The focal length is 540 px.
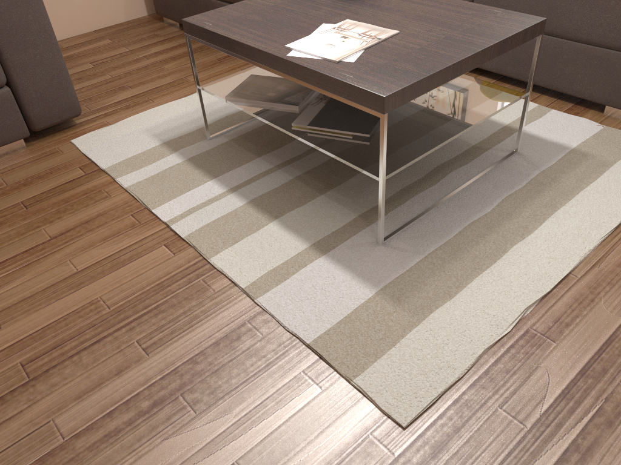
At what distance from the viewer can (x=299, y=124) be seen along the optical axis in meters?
2.01

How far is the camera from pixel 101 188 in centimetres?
227

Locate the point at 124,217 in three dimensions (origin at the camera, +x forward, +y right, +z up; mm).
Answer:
(2100, -728, 60)

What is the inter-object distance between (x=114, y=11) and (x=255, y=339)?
335 centimetres

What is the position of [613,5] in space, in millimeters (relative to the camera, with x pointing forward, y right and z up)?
(2227, 1254, 940)

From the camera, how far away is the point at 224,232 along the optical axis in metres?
1.97

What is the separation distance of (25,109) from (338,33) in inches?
61.3

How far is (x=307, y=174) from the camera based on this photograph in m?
2.24

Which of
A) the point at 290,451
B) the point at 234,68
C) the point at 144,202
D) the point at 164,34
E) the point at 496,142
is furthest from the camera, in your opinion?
the point at 164,34

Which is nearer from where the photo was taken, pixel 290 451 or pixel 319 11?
pixel 290 451

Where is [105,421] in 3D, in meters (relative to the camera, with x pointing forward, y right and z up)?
(1.40, -0.53, -0.49)

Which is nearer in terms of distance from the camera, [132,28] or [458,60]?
[458,60]

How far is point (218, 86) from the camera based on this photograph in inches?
92.5

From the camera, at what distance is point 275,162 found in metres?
2.33

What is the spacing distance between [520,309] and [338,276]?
561 mm

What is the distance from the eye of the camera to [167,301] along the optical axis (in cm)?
172

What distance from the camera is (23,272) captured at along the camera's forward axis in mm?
1880

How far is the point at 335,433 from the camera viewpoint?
133 centimetres

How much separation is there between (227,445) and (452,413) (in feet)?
1.85

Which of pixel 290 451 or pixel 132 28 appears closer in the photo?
pixel 290 451

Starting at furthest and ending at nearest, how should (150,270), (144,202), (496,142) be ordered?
(496,142) → (144,202) → (150,270)

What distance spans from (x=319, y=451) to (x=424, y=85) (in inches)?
42.2

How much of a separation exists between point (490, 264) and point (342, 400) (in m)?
0.70
